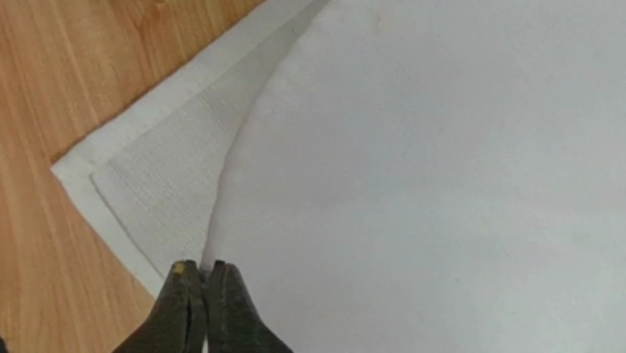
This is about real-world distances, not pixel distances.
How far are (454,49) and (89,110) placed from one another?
4.84 inches

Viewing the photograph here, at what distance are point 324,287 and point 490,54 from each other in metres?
0.106

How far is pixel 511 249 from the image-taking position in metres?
0.285

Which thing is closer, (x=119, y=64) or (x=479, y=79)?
(x=119, y=64)

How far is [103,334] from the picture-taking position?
0.254 meters

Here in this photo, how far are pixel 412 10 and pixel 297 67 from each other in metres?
0.041

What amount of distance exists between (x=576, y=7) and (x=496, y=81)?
3.4cm

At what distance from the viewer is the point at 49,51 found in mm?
204

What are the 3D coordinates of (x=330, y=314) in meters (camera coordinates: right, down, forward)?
(0.006, 0.056, 0.281)

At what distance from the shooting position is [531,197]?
27.5cm

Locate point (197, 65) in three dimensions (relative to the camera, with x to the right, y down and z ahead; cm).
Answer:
(-3.8, -3.6, 21.8)

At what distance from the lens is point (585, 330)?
313 mm

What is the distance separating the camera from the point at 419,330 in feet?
0.968

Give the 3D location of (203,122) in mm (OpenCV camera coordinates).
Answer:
(-37, -18, 227)

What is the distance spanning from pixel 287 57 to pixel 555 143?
108 millimetres

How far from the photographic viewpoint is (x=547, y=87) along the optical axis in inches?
10.01

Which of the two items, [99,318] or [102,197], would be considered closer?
[102,197]

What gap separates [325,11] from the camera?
0.221 m

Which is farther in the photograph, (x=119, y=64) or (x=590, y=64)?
(x=590, y=64)

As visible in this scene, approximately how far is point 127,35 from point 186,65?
0.069ft

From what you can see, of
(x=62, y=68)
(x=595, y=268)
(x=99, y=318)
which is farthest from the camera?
(x=595, y=268)

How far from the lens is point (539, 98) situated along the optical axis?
256 mm

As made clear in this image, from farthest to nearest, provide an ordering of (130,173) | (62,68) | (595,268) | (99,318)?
(595,268) > (99,318) > (130,173) > (62,68)
